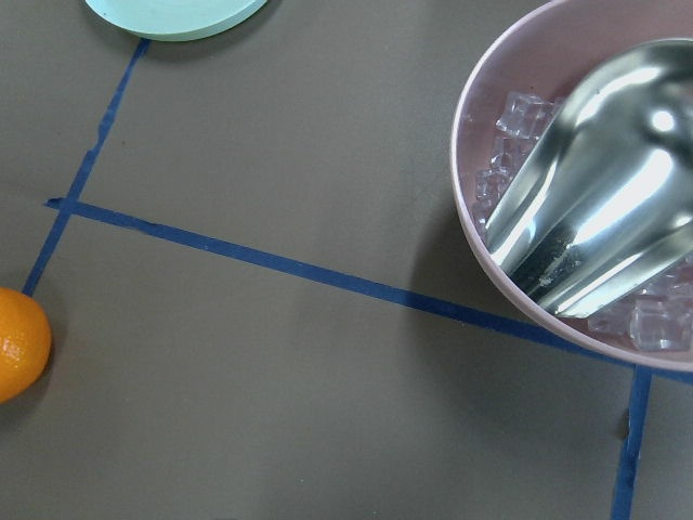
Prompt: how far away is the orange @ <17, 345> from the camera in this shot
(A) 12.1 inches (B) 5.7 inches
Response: (A)

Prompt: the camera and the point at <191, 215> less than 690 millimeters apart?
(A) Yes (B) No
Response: (A)

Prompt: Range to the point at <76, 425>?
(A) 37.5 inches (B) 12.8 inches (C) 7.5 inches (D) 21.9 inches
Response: (B)

